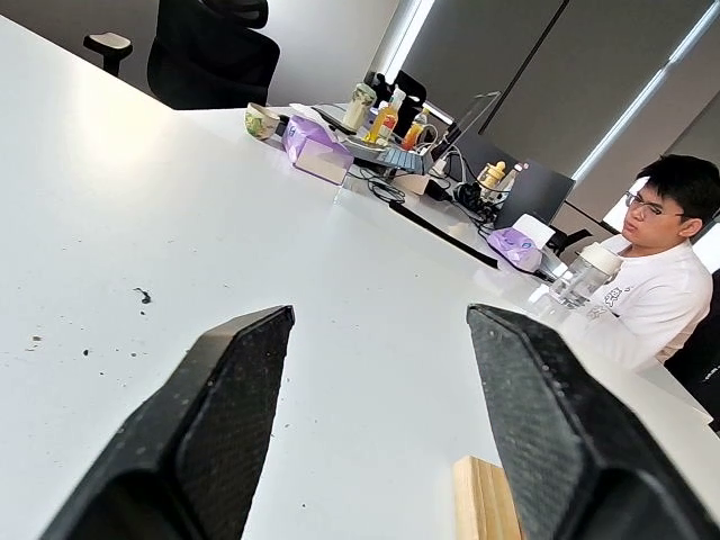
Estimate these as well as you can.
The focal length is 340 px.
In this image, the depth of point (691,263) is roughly 0.95 m.
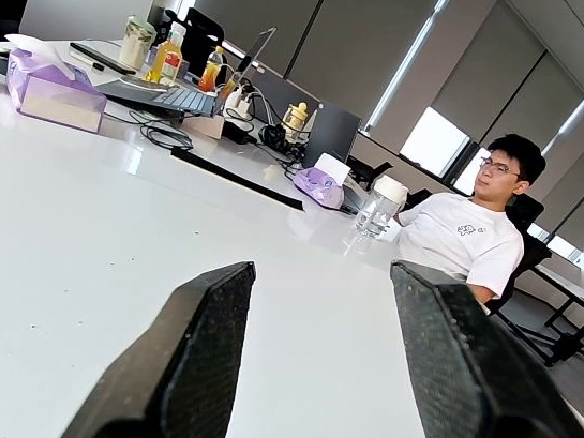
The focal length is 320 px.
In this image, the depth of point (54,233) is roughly 0.29 m.
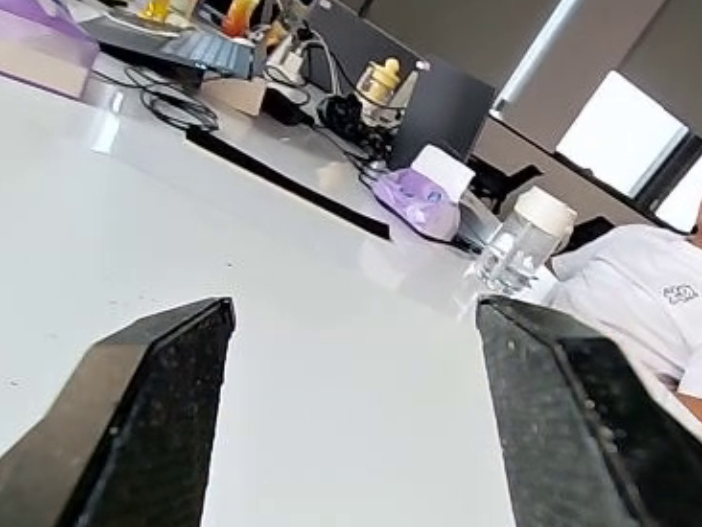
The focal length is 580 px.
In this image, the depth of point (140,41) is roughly 0.80 m.
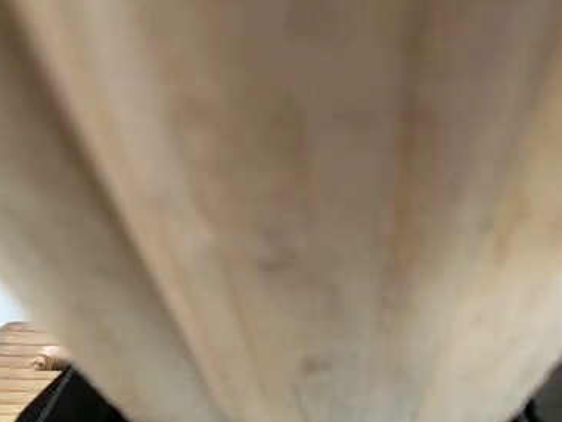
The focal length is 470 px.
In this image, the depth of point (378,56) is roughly 0.04 m.
